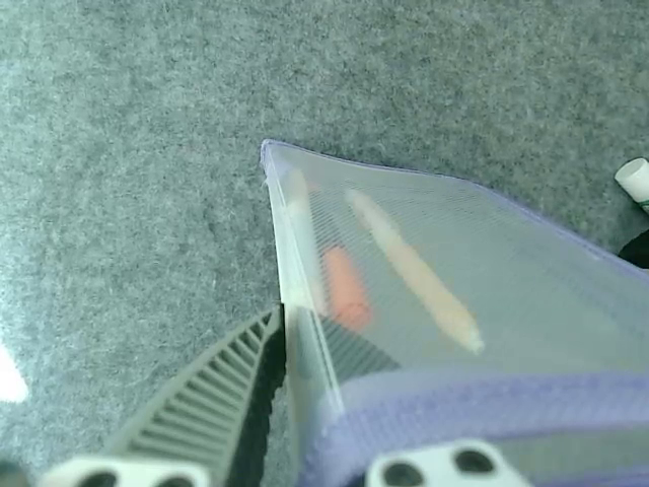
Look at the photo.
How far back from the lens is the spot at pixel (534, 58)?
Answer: 29.8 cm.
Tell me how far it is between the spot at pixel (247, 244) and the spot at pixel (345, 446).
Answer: Just about 18.9 cm.
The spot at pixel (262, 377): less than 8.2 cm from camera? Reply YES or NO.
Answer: NO
